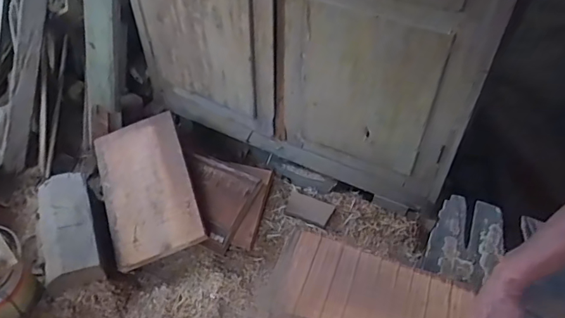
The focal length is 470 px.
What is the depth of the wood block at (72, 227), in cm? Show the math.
Endpoints: (62, 173), (82, 285)
Actual size ≈ 30.0 cm
Size in pixels = √((82 − 62)² + (285 − 173)²) = 114 px
Depth = focal length × actual size ÷ size in pixels = 470 × 30.0 ÷ 114 = 123.7 cm
